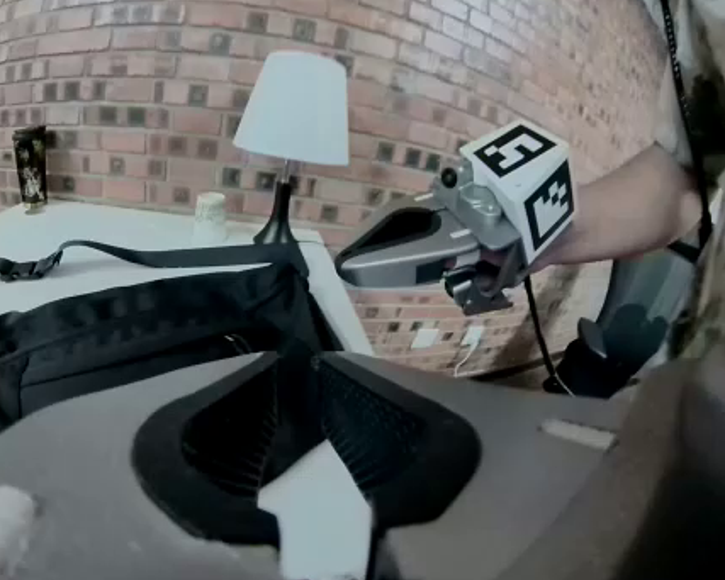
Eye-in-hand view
**Tell me the distance from the viewpoint to the bag at [121, 336]. Use a full sentence.**
The distance between the camera and the bag at [121, 336] comes out to 160 millimeters.

**Which sits in front relative to the camera, the spot at pixel [167, 363] or the spot at pixel [216, 256]? Answer in a sentence.**
Comparing the spot at pixel [167, 363] and the spot at pixel [216, 256], the smaller distance from the camera belongs to the spot at pixel [167, 363].

**Compare the depth of the spot at pixel [421, 9] and the spot at pixel [454, 180]. Which is farther? Answer in a sentence.**
From the camera's viewpoint, the farther of the spot at pixel [421, 9] and the spot at pixel [454, 180] is the spot at pixel [421, 9].

**Give me the depth of the spot at pixel [386, 21]. Answer in a sentence.**
From where the picture was taken, the spot at pixel [386, 21] is about 395 millimeters away.

**Quick one: depth of the spot at pixel [214, 111]? Answer in a sentence.**
The estimated depth of the spot at pixel [214, 111] from the camera is 388 millimeters.

**Estimate, in the real 3D scene, the distance from the spot at pixel [386, 21] to the bag at [121, 336]. Answer in a sentence.**
The 3D distance between the spot at pixel [386, 21] and the bag at [121, 336] comes to 745 millimeters.

